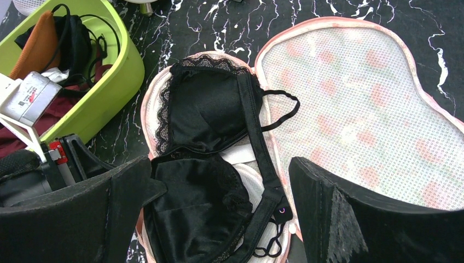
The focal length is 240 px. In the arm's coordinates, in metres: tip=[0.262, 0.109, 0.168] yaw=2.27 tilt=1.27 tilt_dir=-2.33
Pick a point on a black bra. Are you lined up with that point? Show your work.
Black bra: pixel (200, 218)
Going straight down, the gripper lands at: (261, 187)
Error right in the picture: about -0.074 m
Error up in the picture: about -0.031 m
Picture right, in the arm's axes = (cos(yaw), sin(yaw)) = (cos(2.27), sin(2.27)) = (-0.644, 0.765)
Picture up, in the arm's axes = (-sin(yaw), cos(yaw)) = (-0.765, -0.644)
Move = error right * picture right + error up * picture up = -0.074 * (-0.644, 0.765) + (-0.031) * (-0.765, -0.644) = (0.071, -0.037) m
New position = tip + move = (0.262, 0.109) + (0.071, -0.037) = (0.333, 0.072) m
Distance to move = sqrt(0.071^2 + (-0.037)^2) = 0.080 m
Lined up (within 0.02 m)? 0.080 >= 0.02, so no
